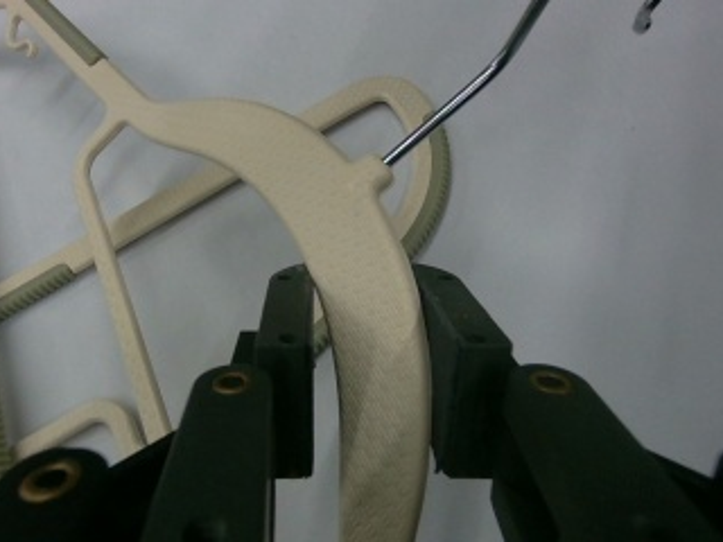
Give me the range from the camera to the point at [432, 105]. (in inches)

6.9

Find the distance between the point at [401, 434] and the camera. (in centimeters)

8.2

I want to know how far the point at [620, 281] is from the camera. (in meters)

0.146

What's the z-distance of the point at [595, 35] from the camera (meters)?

0.191

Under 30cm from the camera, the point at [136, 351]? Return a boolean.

True

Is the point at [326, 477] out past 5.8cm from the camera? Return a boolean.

True

